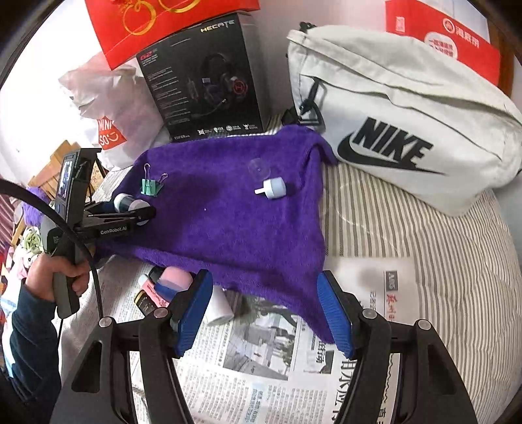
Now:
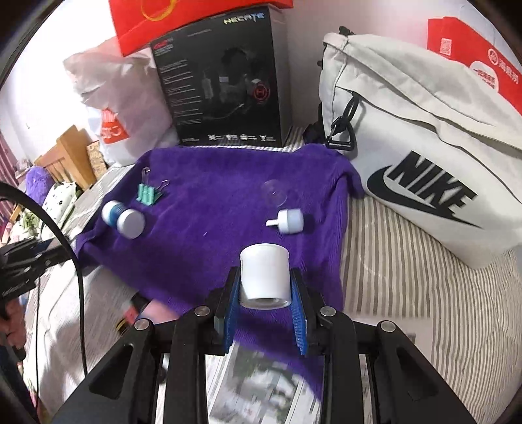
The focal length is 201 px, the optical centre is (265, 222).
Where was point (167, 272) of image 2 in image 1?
[176, 246]
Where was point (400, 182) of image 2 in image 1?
[364, 145]
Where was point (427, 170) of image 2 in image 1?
[384, 130]
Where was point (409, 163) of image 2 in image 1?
[368, 127]
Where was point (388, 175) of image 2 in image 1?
[353, 141]
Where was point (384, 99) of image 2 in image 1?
[341, 79]
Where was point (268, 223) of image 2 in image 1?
[256, 192]
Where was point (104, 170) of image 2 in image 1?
[101, 178]
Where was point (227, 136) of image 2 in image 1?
[215, 129]
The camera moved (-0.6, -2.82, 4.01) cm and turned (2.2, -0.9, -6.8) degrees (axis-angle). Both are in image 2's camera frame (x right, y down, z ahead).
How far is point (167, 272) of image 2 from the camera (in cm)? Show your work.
Same point in image 1: (176, 246)
Lens distortion: too large to triangulate
Depth by eye ≈ 19.0 cm
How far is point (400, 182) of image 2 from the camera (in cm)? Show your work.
Same point in image 1: (364, 145)
Lens distortion: too large to triangulate
Depth by eye ≈ 16.8 cm
